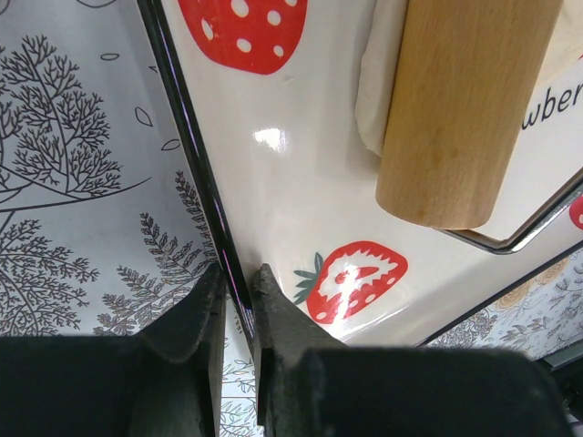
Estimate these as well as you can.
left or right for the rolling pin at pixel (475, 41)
right

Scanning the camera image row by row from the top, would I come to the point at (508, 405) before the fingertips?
no

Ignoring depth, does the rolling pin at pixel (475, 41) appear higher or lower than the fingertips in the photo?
higher

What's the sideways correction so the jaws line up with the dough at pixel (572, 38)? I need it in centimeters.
right by 13.9 cm

